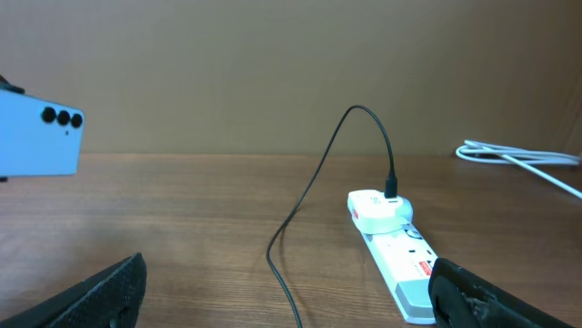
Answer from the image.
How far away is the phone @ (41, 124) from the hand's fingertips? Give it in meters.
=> 0.288 meters.
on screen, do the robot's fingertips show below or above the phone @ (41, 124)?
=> Below.
